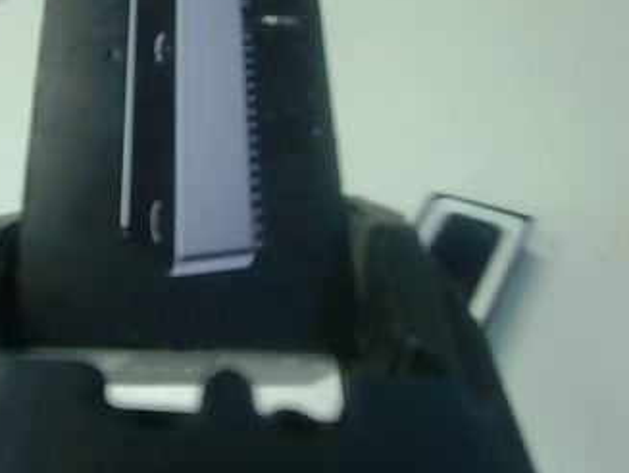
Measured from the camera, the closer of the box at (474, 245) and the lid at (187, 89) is the lid.
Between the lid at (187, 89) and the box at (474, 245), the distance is twenty-one centimetres.
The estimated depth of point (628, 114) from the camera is thirty-eight centimetres.
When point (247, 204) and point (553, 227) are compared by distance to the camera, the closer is point (247, 204).
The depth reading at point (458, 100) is forty centimetres.
